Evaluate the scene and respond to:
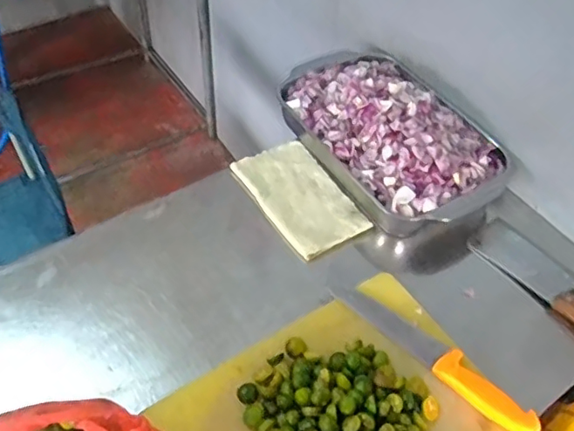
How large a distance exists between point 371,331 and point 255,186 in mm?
330

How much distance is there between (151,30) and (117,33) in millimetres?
488

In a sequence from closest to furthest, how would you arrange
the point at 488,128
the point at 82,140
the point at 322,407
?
the point at 322,407
the point at 488,128
the point at 82,140

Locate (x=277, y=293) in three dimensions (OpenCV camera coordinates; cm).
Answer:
(-1.3, 11.5, 84.2)

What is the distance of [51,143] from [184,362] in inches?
59.08

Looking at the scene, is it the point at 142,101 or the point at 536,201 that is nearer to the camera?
the point at 536,201

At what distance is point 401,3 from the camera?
0.987 m

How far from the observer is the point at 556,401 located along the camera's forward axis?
2.895 feet

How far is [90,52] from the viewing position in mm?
2696

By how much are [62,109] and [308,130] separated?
1.360 metres

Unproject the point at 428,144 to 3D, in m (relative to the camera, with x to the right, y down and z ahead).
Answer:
(0.228, -0.114, 0.897)

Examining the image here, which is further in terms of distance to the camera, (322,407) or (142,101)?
(142,101)

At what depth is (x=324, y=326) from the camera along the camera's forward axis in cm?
78.3

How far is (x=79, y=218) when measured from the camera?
1863mm

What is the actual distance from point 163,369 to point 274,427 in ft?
0.576

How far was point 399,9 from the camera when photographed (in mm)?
999

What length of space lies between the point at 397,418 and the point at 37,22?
2.455 m

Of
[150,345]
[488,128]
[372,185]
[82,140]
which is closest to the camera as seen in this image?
[150,345]

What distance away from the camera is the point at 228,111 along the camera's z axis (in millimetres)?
1953

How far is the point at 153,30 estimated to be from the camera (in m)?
2.251

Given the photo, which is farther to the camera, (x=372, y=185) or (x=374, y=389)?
(x=372, y=185)

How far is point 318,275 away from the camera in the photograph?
0.847 meters

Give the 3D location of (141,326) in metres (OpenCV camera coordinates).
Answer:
(-0.202, 0.154, 0.804)
